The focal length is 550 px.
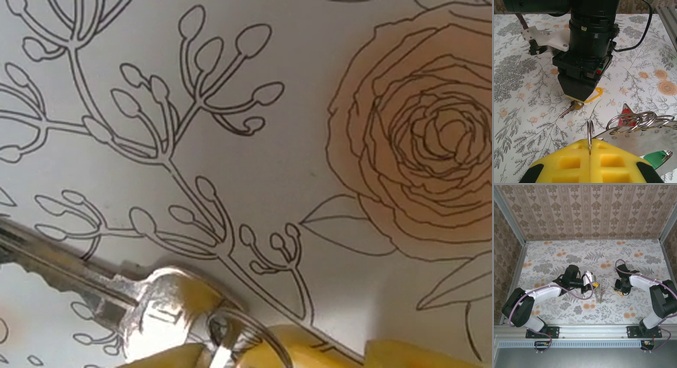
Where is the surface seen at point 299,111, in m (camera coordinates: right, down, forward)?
(0.008, -0.011, 0.085)

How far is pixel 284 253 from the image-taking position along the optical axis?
0.10m

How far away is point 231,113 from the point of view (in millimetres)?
88

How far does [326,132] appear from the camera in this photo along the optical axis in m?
0.09

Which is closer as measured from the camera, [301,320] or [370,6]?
[370,6]

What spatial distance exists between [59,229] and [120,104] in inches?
1.09

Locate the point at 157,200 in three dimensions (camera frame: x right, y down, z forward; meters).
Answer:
(-0.015, 0.003, 0.096)

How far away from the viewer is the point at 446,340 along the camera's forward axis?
0.310 feet

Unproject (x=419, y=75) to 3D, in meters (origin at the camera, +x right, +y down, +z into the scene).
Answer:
(0.026, -0.016, 0.079)

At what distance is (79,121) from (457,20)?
6.2 centimetres

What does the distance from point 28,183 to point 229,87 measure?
4.2 centimetres

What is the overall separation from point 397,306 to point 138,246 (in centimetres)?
4.7

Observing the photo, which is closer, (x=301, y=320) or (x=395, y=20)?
(x=395, y=20)

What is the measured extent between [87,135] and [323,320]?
52 mm

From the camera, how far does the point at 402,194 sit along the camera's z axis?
0.284ft

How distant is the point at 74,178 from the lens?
0.10m

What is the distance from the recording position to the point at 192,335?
0.345 ft

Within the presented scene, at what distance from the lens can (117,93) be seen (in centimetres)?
9.1

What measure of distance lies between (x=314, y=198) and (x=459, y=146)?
0.02 m

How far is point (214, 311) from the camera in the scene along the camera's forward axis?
10.2 centimetres
